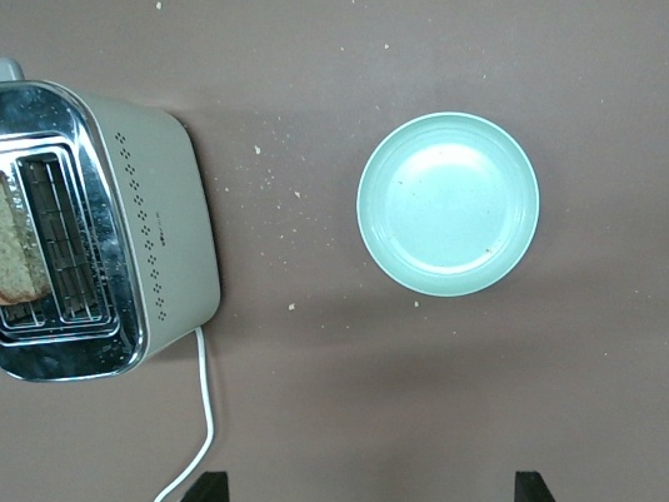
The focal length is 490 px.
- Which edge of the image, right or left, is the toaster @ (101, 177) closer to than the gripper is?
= left
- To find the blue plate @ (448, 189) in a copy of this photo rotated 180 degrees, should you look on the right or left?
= left
